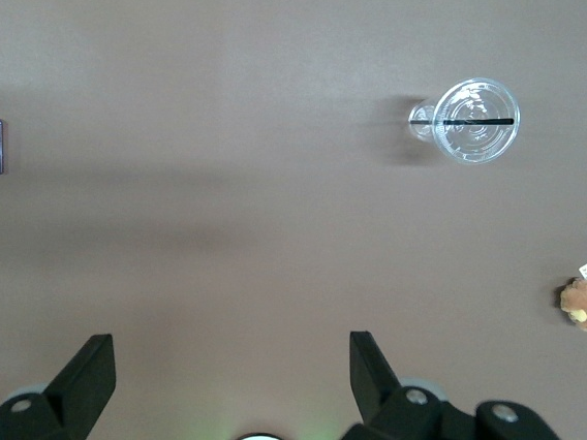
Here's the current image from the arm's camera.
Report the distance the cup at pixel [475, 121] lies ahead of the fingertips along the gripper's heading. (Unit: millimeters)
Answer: 302 millimeters.
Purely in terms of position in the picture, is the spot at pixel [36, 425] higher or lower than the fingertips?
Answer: Lower.
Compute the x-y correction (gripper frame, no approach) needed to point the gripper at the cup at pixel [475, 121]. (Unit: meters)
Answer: 0.262 meters to the right, then 0.108 meters up.
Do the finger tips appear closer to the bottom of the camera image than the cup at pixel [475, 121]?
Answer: Yes.
